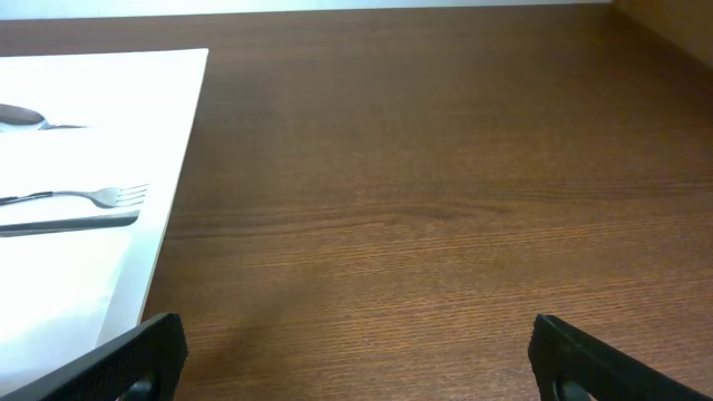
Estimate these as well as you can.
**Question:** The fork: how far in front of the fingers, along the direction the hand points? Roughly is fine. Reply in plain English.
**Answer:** That'd be 0.19 metres.

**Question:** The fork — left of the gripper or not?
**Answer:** Yes

